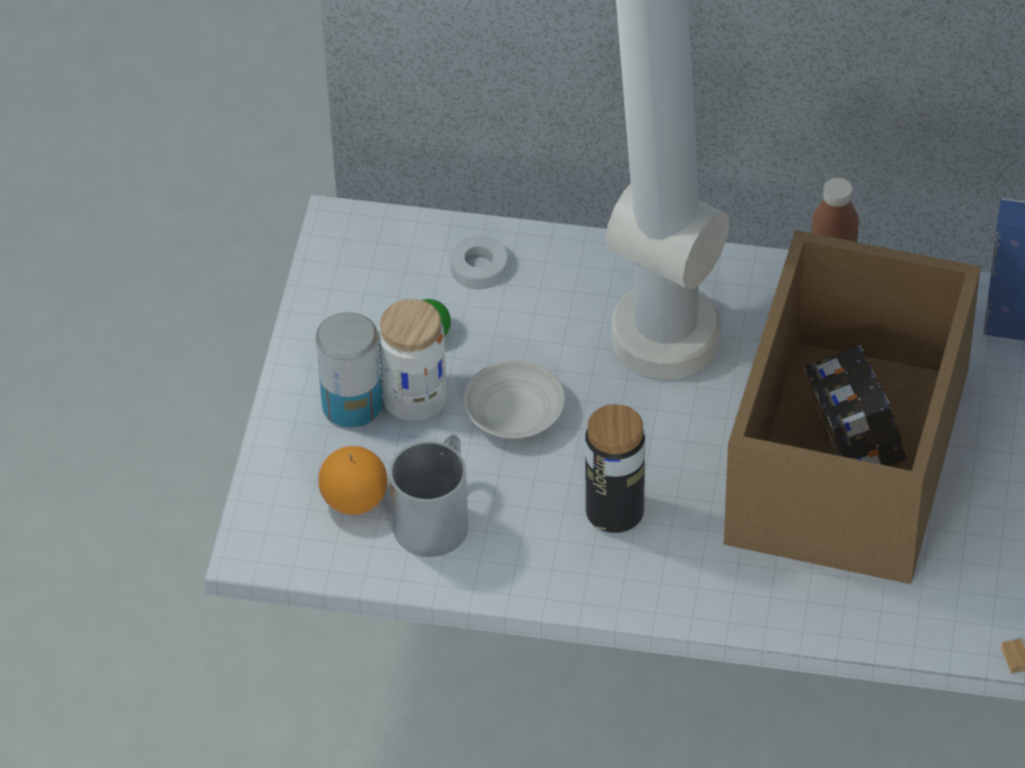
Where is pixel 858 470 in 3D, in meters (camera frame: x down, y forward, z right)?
(0.087, 3.779, 0.348)

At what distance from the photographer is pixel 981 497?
3.969 m

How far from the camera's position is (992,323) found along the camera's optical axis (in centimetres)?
409.4

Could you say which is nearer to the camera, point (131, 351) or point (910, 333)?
point (910, 333)

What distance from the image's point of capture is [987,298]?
4064 millimetres

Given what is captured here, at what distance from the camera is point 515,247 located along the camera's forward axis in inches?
165.59

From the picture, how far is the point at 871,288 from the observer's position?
4.004m

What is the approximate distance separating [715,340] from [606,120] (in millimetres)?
362

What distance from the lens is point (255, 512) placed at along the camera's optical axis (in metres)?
3.974

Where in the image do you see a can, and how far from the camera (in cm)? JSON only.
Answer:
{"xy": [349, 369], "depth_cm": 396.5}

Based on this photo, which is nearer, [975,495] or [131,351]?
[975,495]

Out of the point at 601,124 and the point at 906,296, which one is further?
the point at 601,124

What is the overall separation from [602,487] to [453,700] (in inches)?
30.68

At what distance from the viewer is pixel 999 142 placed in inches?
166.33

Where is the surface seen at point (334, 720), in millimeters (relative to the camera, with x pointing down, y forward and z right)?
(410, 4578, -217)

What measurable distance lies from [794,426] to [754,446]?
23.8cm

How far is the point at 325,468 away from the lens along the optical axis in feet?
12.918

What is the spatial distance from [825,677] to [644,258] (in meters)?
0.851

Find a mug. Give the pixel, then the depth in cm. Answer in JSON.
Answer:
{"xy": [430, 497], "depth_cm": 397.7}
